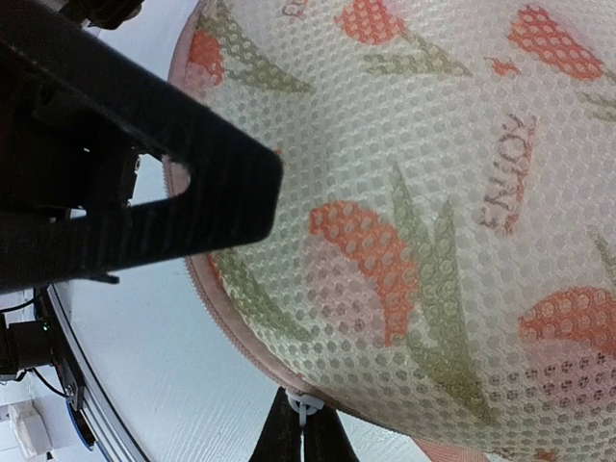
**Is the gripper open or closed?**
The gripper looks closed, with its tips together at the bottom of the picture.

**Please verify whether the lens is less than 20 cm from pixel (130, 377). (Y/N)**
N

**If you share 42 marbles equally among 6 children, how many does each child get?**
Each child gets 7 marbles.

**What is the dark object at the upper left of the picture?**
It is a black, angular part that looks like a piece of the gripper.

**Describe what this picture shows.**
A close-up view shows black gripper parts beside a pale mesh fabric item printed with orange tulips, above a white surface.

